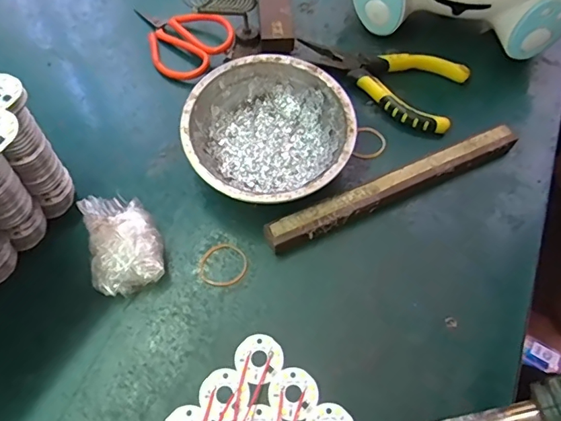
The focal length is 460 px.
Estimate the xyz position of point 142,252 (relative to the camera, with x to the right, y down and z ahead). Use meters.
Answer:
(-0.094, 0.029, 0.313)

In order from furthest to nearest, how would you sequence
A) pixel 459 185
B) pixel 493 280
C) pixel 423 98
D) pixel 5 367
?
pixel 423 98, pixel 459 185, pixel 493 280, pixel 5 367

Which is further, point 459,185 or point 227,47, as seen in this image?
point 227,47

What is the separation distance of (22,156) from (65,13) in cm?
22.8

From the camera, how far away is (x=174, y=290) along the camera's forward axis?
0.326 m

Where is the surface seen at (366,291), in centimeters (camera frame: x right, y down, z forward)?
(6.1, 5.7, 32.6)

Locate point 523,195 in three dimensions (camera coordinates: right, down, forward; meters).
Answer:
(0.191, -0.012, 0.362)

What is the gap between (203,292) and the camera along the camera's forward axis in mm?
325

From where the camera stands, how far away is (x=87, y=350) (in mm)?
306

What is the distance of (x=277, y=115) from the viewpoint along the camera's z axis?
391 mm

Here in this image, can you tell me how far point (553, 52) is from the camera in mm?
428

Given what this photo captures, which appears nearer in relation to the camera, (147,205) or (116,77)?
(147,205)

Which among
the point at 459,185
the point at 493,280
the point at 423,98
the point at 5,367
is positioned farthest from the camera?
the point at 423,98

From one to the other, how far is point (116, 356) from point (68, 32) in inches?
12.52

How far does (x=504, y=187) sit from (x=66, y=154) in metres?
0.354

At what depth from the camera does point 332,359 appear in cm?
30.4

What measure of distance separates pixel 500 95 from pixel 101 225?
0.358 m

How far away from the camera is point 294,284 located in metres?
0.327

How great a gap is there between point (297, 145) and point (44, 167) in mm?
188

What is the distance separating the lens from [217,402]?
0.289 m

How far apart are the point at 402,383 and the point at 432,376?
0.065 feet

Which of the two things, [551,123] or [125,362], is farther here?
[551,123]

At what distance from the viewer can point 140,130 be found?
0.395 m
